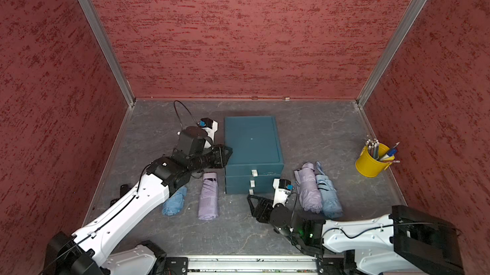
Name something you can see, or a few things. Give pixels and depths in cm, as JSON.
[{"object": "pens in cup", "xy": [372, 144], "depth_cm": 85.7}, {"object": "yellow pen cup", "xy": [367, 166], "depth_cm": 92.7}]
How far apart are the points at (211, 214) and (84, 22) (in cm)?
85.1
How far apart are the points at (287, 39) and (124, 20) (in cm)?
65.4
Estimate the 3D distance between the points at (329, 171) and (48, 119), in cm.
100.1
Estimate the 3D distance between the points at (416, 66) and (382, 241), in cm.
73.0
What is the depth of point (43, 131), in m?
0.705
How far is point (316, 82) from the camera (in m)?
1.187
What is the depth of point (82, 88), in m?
0.883
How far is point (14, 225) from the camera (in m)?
0.610
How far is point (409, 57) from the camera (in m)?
0.935
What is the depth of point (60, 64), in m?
0.768
